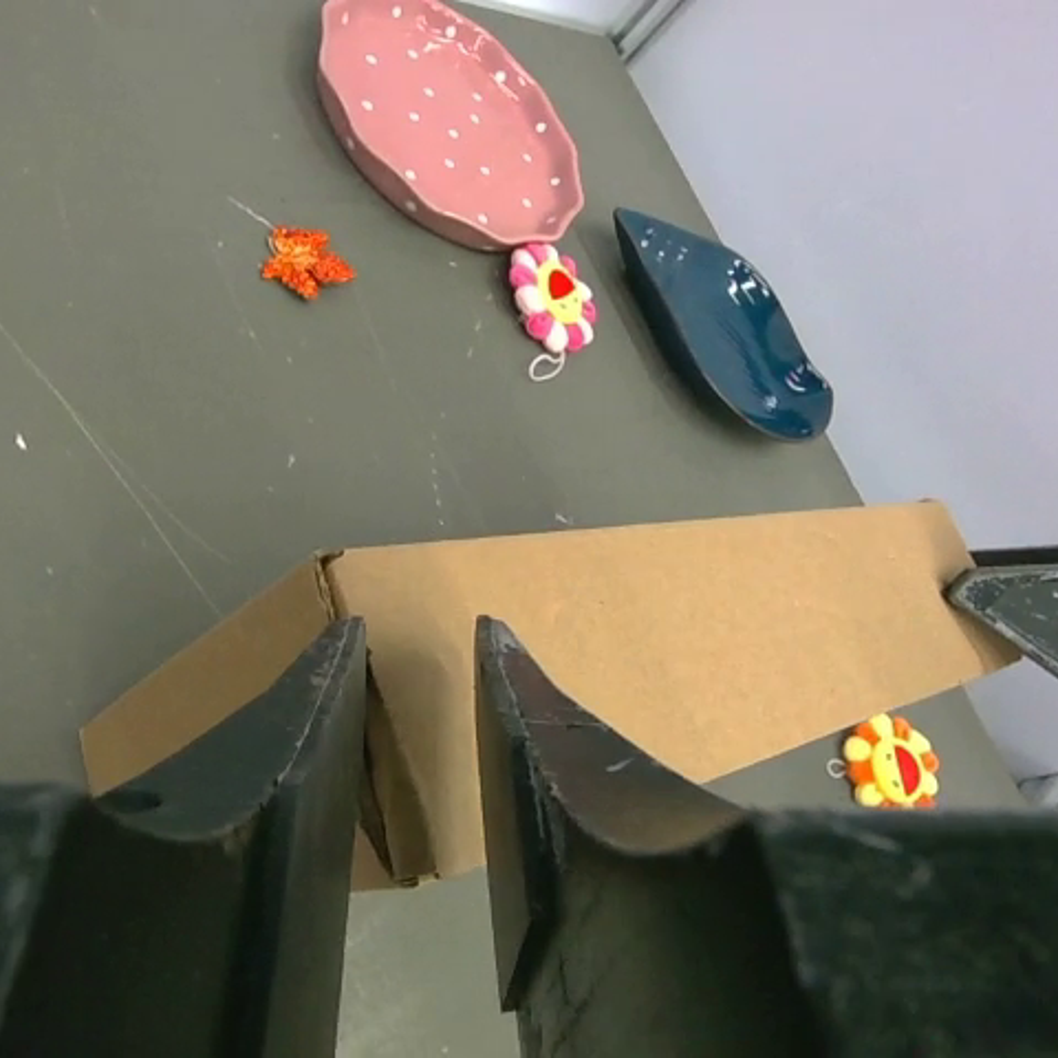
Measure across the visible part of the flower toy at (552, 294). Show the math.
Actual size ≈ 7.0 cm
Edges: (542, 245), (566, 358)
Apparent size = √((566 − 542)² + (358 − 245)²) = 116 px
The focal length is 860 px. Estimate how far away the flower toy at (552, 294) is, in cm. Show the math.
Distance = focal length × actual size ÷ apparent size = 860 × 7.0 ÷ 116 = 51.9 cm
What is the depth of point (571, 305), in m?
0.522
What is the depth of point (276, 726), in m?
0.096
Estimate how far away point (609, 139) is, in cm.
67.1
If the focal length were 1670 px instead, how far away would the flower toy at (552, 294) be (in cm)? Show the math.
Distance = focal length × actual size ÷ apparent size = 1670 × 7.0 ÷ 116 = 100.8 cm
